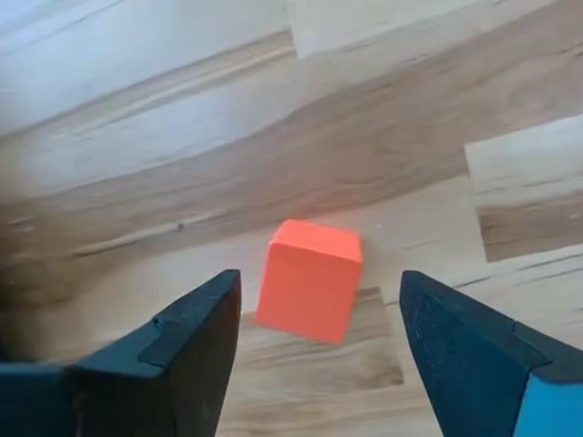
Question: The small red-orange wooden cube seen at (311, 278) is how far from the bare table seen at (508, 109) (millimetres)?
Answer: 87 millimetres

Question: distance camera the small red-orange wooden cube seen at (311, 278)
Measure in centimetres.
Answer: 12.3 centimetres, roughly.

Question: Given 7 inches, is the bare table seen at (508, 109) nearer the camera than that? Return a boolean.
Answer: true

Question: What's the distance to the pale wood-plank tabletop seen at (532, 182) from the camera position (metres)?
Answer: Roughly 0.135 metres from the viewpoint.

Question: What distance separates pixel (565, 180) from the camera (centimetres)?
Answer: 13.3 centimetres from the camera.

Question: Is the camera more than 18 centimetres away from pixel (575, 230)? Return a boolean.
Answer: false

